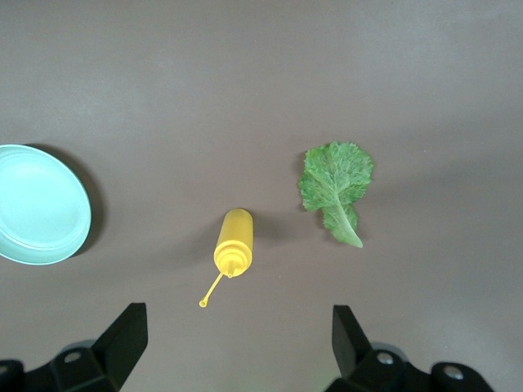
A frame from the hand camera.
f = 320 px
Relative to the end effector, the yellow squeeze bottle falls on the left.
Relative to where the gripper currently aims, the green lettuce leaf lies 12.4 cm right and 4.9 cm up.
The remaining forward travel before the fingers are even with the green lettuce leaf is 32.7 cm.
